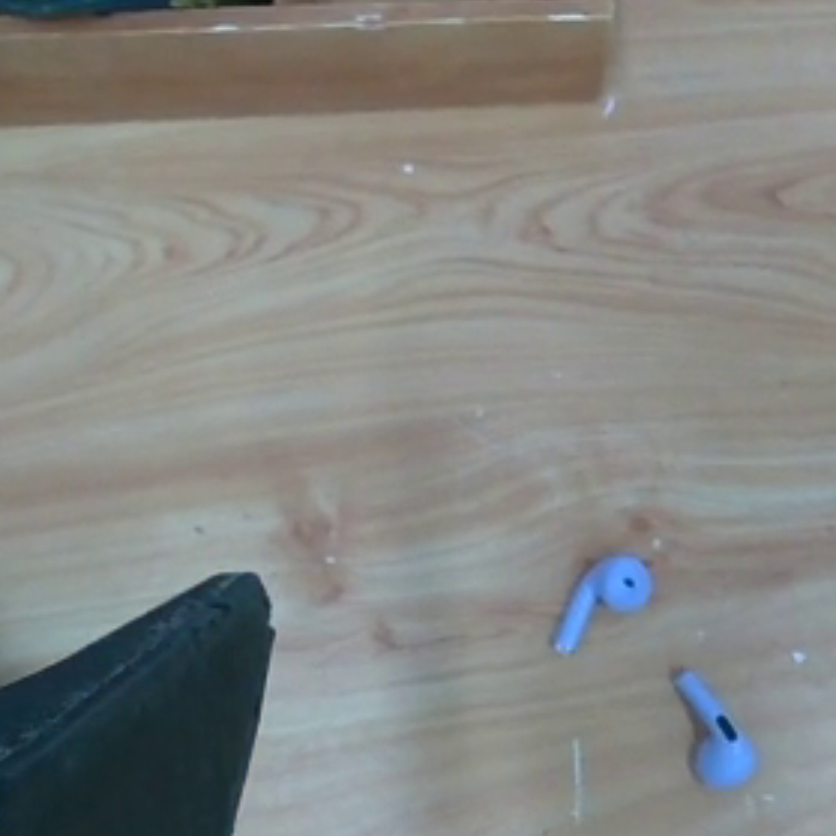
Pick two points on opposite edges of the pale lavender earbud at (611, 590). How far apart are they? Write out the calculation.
Actual size ≈ 2.8 cm
Endpoints: (560, 622), (644, 570)
Apparent size = sqrt((644 - 560)^2 + (622 - 570)^2) = 99 px
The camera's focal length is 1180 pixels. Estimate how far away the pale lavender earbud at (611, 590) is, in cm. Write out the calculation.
Depth = focal length * actual size / apparent size = 1180 * 2.8 / 99 = 33.4 cm
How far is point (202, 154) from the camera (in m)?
0.351
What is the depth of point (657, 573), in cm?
33.4
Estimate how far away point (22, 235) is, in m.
0.343
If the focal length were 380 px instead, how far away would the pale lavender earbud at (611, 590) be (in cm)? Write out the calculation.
Depth = focal length * actual size / apparent size = 380 * 2.8 / 99 = 10.7 cm
